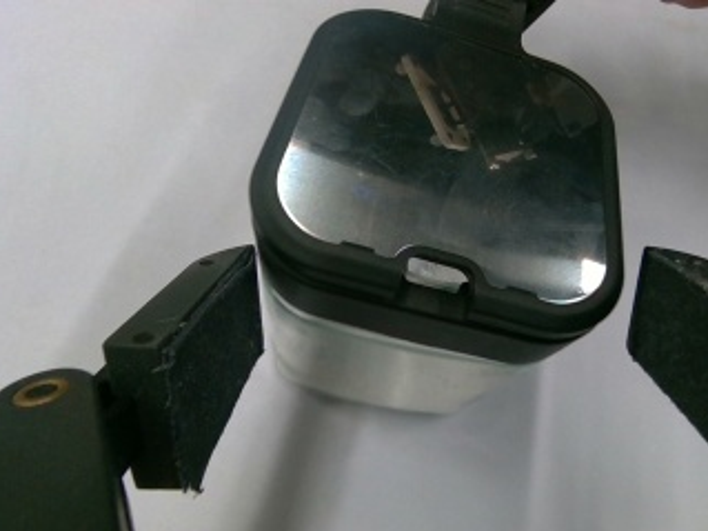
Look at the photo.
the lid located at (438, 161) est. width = 6.8 cm.
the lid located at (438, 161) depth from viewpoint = 10.6 cm.
